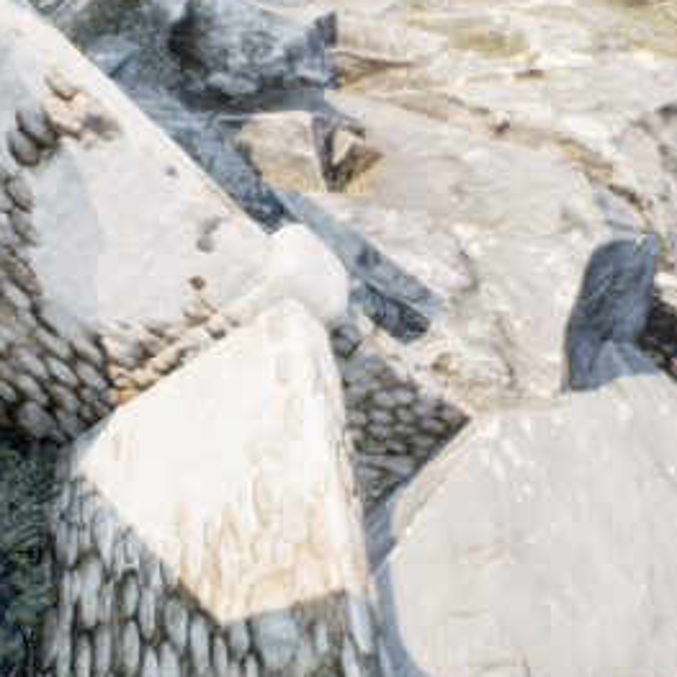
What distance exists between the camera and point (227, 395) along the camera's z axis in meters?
6.19

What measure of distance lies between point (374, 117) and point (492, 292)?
5290mm

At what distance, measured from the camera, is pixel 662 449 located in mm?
8751

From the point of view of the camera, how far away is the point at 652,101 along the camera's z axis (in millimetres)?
15359

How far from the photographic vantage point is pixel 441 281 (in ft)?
33.8

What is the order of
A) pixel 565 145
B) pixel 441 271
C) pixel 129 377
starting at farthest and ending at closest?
pixel 565 145
pixel 441 271
pixel 129 377

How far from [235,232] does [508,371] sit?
4.57 metres

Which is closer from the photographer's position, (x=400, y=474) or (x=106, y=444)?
(x=106, y=444)

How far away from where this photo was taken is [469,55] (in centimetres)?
1608

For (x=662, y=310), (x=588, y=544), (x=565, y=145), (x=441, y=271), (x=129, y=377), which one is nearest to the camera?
(x=129, y=377)

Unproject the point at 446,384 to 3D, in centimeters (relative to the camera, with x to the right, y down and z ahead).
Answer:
(95, 40, 824)

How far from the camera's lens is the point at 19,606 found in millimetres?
6410

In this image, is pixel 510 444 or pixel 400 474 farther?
pixel 400 474

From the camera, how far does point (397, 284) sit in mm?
10128

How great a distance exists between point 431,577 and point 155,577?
1.98 metres

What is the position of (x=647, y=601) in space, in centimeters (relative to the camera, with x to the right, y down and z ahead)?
(238, 206, 750)

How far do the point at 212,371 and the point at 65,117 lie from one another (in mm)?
2238

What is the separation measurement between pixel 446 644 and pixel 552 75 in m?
12.5

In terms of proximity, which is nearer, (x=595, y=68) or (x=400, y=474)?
(x=400, y=474)

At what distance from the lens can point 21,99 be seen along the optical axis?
5446mm

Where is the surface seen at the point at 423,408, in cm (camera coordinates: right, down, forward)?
(71, 60, 792)

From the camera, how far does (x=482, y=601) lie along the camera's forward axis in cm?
656

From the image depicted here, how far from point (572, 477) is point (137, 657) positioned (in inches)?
162
